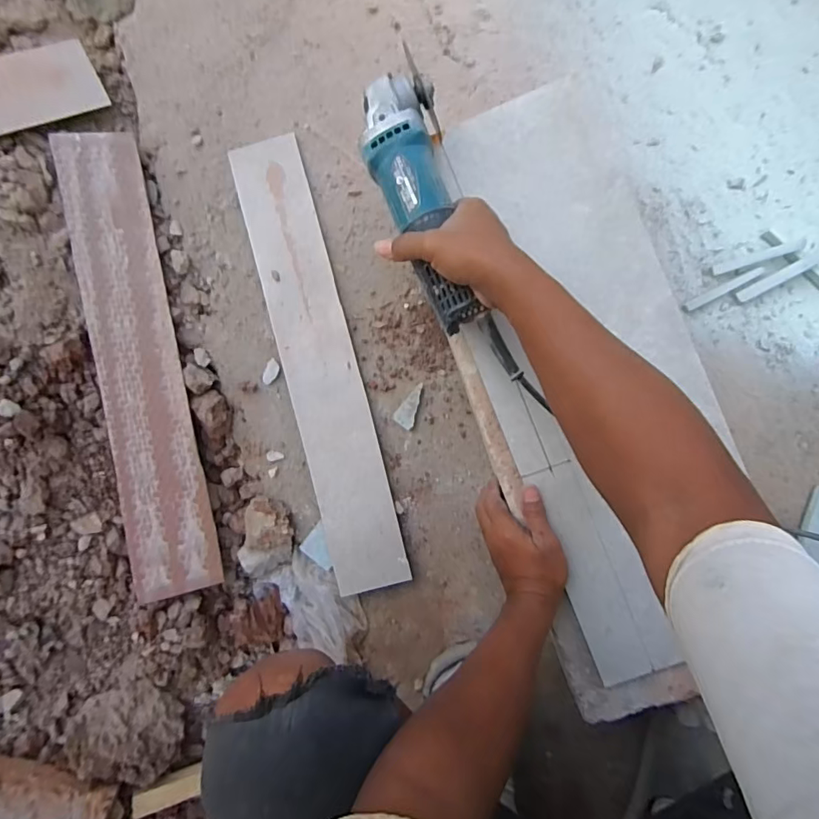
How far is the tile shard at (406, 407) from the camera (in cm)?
62.0
